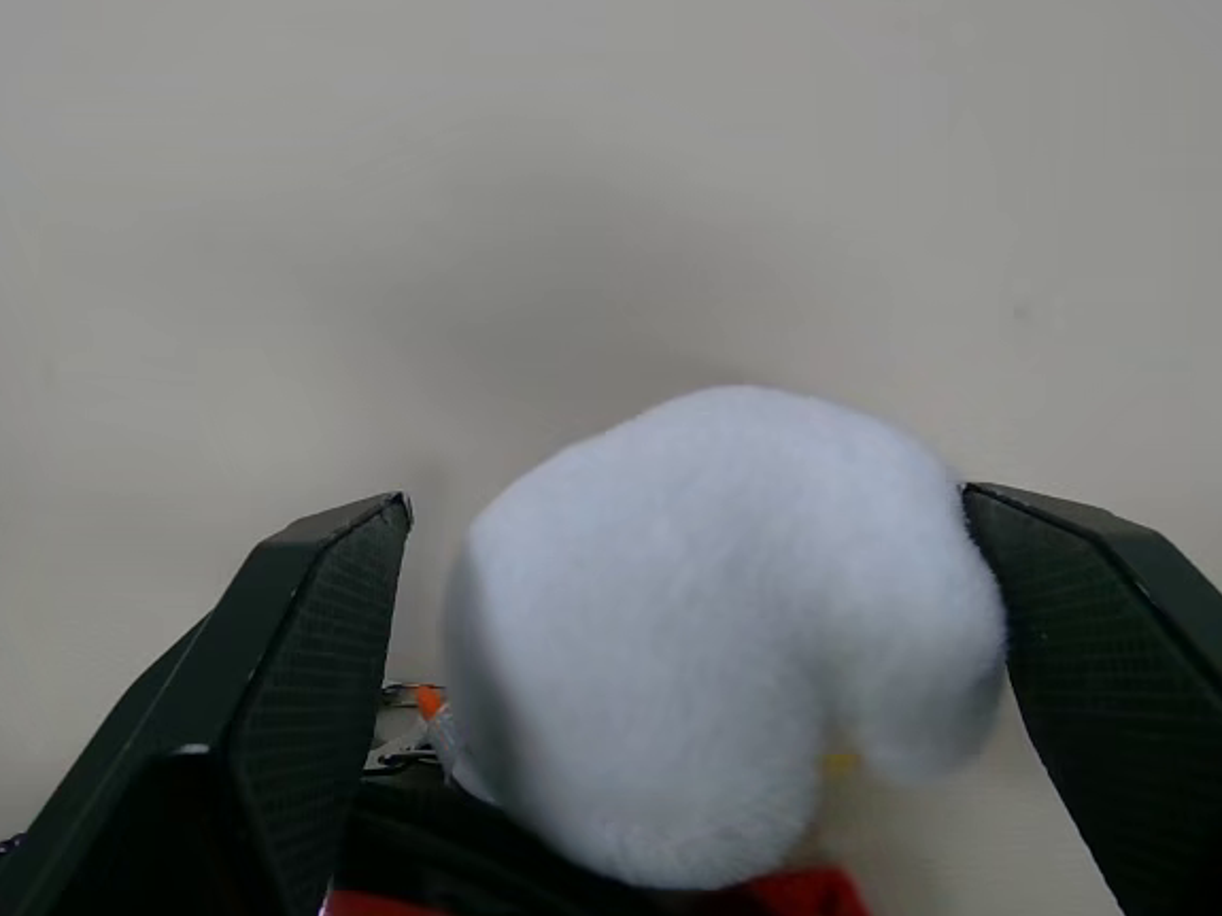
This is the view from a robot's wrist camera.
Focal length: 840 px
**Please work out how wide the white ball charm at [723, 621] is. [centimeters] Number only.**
6.4

